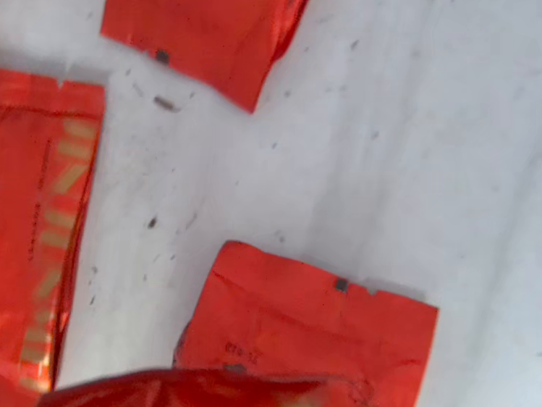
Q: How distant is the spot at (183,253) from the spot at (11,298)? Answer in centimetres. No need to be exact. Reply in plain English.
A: Going straight from the spot at (11,298) to the spot at (183,253) covers 6 cm.
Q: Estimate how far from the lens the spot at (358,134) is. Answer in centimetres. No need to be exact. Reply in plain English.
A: Relative to the camera, the spot at (358,134) sits at a depth of 13 cm.
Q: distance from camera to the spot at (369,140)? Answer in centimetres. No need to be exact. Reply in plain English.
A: From where the picture was taken, the spot at (369,140) is about 13 cm away.
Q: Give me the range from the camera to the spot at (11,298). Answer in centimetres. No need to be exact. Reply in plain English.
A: The spot at (11,298) appears at a camera distance of 14 cm.
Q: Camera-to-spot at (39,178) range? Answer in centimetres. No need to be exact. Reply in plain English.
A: The scene depth at the spot at (39,178) is 14 cm.
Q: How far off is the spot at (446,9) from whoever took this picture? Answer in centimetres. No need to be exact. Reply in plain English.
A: The depth of the spot at (446,9) is 13 cm.
